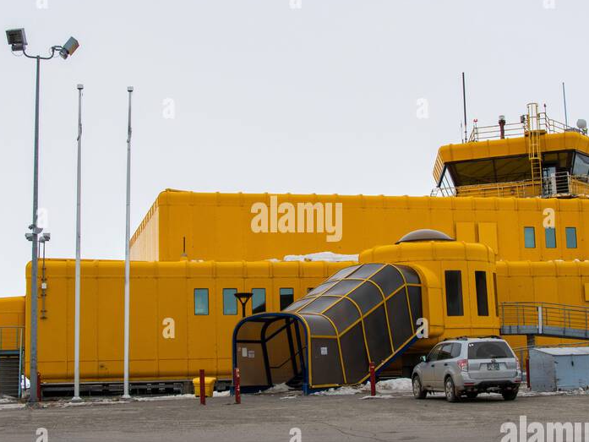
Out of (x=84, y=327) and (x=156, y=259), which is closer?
(x=84, y=327)

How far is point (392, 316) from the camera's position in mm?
30571

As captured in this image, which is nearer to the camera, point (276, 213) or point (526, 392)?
point (526, 392)

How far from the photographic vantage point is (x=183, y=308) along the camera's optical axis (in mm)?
34119

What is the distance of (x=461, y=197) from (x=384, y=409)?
24.1m

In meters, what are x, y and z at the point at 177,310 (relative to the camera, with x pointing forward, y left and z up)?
(34.02, 4.39, -3.38)

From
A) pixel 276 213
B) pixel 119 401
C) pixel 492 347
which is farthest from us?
pixel 276 213

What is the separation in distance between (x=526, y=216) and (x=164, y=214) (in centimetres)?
1697

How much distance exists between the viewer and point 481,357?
2251 centimetres

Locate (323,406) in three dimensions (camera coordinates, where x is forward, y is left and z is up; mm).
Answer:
(22479, -718, -4650)

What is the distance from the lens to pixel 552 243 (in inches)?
1689

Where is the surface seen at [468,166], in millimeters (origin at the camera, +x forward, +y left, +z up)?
(46606, -8928, 2763)

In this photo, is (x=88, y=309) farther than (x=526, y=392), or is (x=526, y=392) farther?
(x=88, y=309)

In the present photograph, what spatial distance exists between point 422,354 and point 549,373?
7.19 m

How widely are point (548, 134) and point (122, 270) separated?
23.2 meters

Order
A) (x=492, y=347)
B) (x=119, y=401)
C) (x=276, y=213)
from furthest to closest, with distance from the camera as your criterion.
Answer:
1. (x=276, y=213)
2. (x=119, y=401)
3. (x=492, y=347)

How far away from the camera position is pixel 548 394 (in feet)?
83.4

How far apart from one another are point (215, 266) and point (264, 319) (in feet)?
20.1

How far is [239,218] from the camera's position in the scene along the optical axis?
40327 mm

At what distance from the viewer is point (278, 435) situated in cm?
1587

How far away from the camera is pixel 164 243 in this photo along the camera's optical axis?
39412 millimetres

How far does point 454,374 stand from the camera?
22.5 meters

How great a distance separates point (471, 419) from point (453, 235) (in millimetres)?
24381
